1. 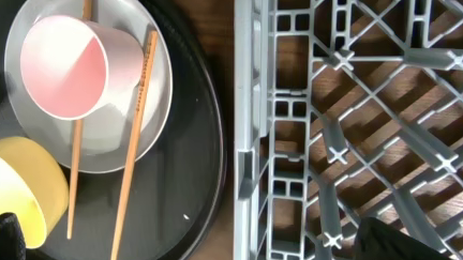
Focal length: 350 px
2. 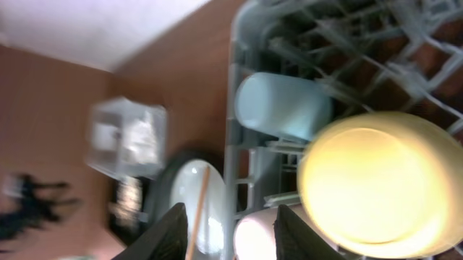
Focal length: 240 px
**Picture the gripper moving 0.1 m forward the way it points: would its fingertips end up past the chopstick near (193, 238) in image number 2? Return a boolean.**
false

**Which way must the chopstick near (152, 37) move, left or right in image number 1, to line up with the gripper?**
right

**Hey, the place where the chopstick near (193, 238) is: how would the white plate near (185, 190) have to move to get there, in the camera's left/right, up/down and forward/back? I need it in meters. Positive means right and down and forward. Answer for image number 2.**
[0.023, 0.082, -0.041]

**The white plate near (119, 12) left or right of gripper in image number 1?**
left

